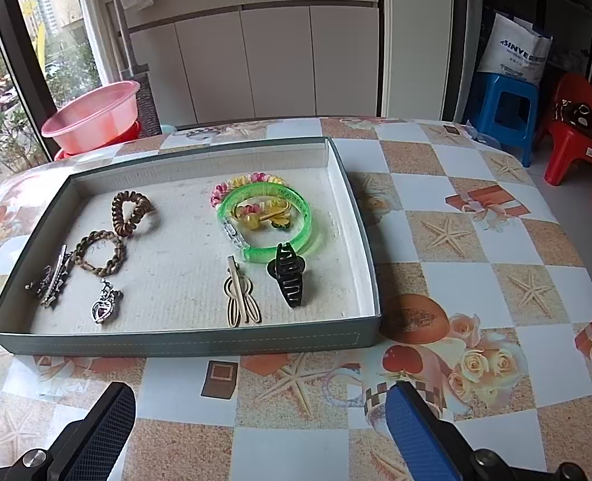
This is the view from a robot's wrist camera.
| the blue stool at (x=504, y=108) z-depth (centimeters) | 138.3 |
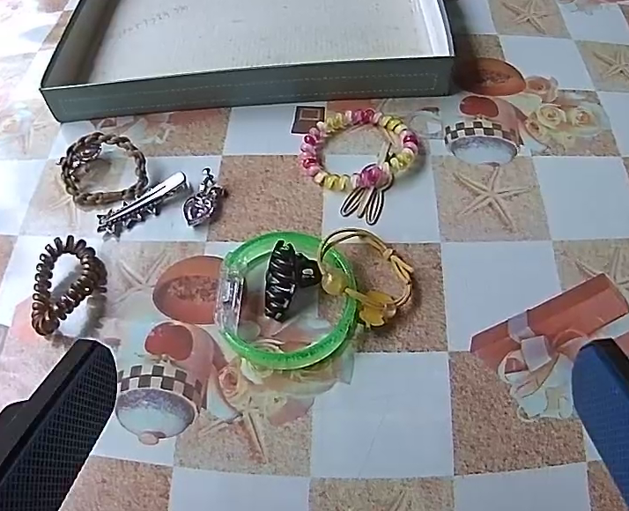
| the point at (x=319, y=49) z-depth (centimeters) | 38.1 |
